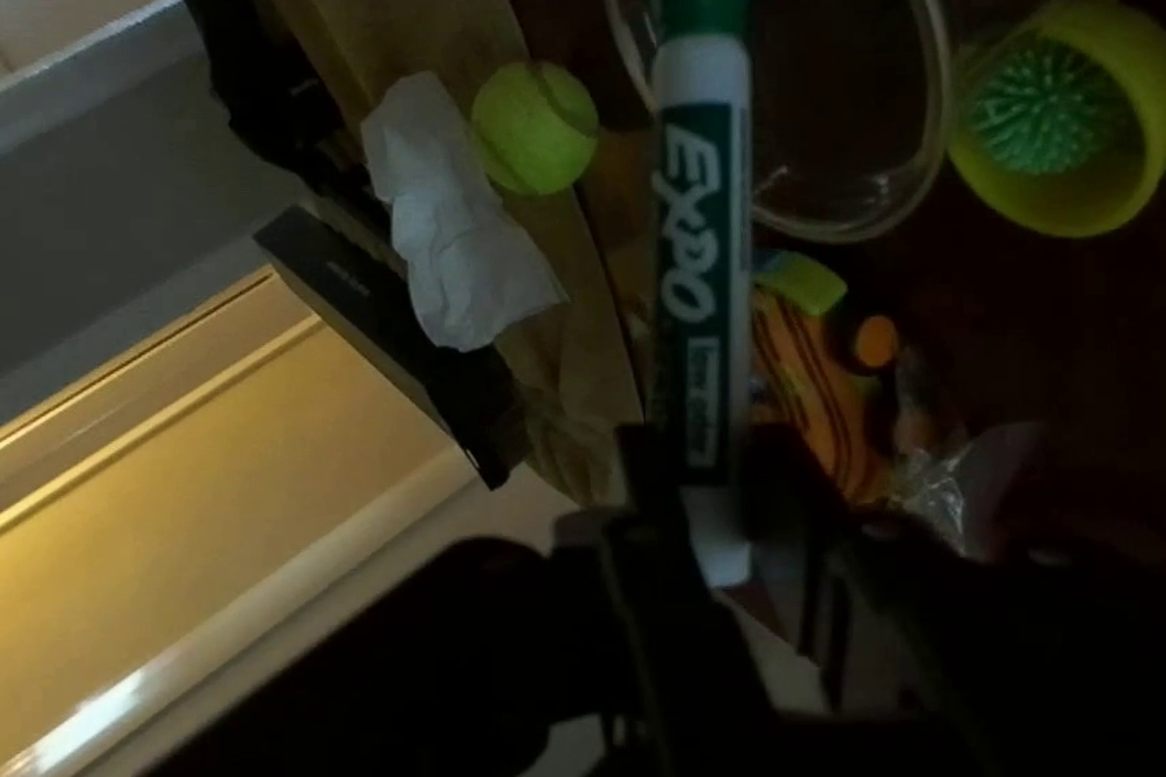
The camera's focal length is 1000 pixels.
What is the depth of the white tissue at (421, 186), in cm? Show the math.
Physical size ≈ 16.0 cm
Edge pixels: (376, 108), (504, 328)
Size in the image = sqrt((504 - 376)^2 + (328 - 108)^2) = 255 px
Depth = focal length * physical size / size in the image = 1000 * 16.0 / 255 = 62.7 cm
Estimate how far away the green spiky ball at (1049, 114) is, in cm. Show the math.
Physical size ≈ 3.5 cm
Edge pixels: (1011, 52), (1081, 166)
Size in the image = sqrt((1081 - 1011)^2 + (166 - 52)^2) = 134 px
Depth = focal length * physical size / size in the image = 1000 * 3.5 / 134 = 26.1 cm
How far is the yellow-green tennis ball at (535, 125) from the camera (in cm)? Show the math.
Physical size ≈ 6.1 cm
Edge pixels: (535, 62), (535, 193)
Size in the image = 193 - 62 = 131 px
Depth = focal length * physical size / size in the image = 1000 * 6.1 / 131 = 46.6 cm
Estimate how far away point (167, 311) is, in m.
2.15
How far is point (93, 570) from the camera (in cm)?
303.8
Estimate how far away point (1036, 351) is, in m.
0.35
